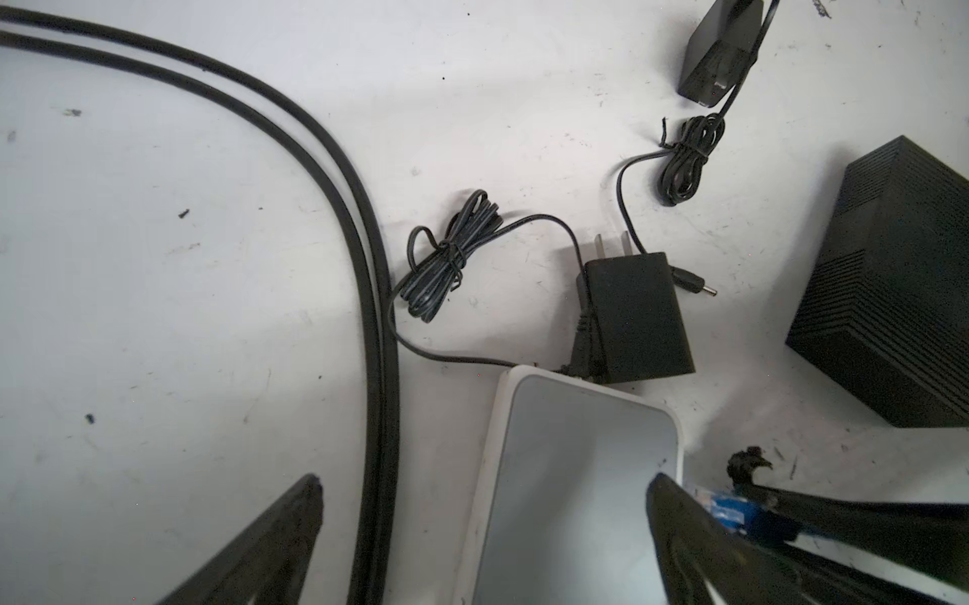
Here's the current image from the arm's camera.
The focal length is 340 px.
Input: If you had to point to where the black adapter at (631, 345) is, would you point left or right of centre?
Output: right
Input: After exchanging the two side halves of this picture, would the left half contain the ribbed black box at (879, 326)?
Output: yes
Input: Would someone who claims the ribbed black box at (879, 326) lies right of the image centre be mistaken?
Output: no
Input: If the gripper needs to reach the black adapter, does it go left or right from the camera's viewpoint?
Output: right
